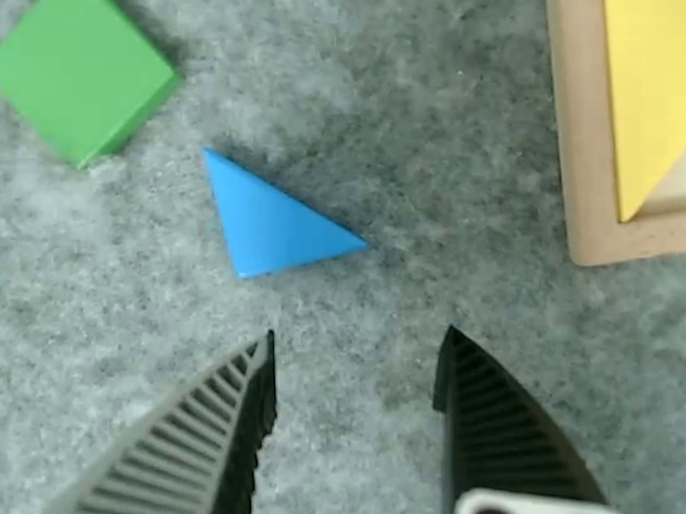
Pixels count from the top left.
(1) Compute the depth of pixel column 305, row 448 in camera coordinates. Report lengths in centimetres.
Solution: 15.9
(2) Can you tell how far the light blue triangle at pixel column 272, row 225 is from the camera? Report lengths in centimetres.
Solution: 14.1
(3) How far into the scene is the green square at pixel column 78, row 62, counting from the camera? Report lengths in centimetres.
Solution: 13.3
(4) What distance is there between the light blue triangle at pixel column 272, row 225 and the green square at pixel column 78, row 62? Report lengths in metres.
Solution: 0.059
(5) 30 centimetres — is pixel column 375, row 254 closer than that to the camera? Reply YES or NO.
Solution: YES
